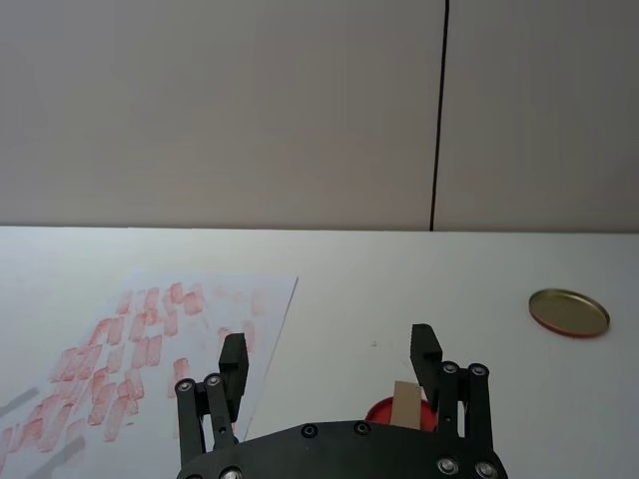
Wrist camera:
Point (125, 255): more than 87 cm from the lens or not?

nope

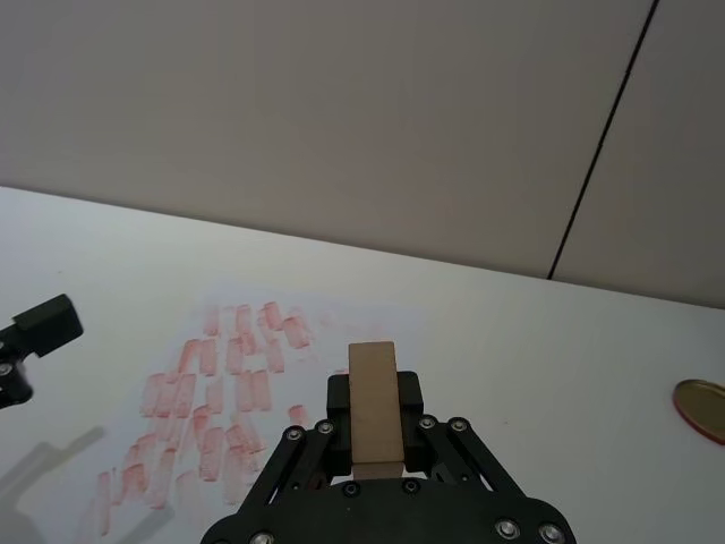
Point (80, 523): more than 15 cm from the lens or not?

yep

